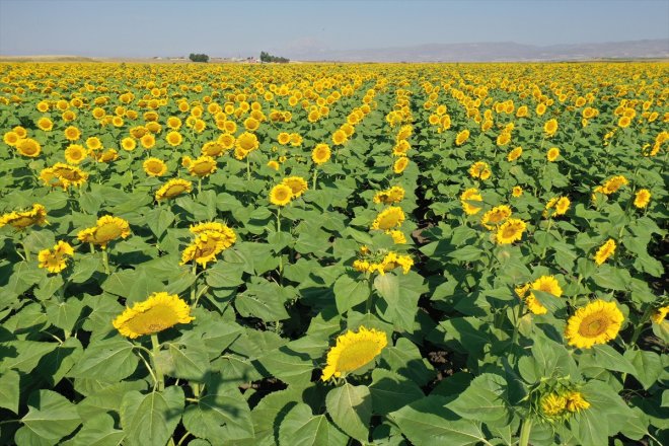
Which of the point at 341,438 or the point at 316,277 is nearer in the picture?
the point at 341,438

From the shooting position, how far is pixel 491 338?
9.37 feet

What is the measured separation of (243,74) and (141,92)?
12.3 m

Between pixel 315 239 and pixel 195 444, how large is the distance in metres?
2.37

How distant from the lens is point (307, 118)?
11.4m

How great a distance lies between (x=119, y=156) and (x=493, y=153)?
8.17m

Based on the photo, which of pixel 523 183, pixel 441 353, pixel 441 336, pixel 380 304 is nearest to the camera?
pixel 380 304

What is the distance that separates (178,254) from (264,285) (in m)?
0.72

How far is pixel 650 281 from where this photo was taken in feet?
20.5

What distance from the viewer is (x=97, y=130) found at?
9797mm

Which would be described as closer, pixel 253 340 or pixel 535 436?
pixel 535 436

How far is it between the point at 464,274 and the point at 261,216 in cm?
223

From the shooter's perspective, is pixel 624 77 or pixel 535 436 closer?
pixel 535 436

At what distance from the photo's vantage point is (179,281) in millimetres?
2588

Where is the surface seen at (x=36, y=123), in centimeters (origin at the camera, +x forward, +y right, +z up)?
(988, -746, 250)

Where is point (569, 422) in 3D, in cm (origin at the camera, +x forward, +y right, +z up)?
(161, 96, -82)

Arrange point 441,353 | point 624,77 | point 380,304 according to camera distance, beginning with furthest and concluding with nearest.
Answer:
1. point 624,77
2. point 441,353
3. point 380,304

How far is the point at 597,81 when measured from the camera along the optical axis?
77.2 feet

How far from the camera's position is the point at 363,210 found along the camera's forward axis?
195 inches

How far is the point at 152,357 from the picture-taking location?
2.19 m

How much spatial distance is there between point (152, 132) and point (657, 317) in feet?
27.7

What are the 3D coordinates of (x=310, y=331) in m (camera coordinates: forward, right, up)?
(2.93, -0.18, -0.81)

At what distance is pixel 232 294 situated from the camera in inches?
116
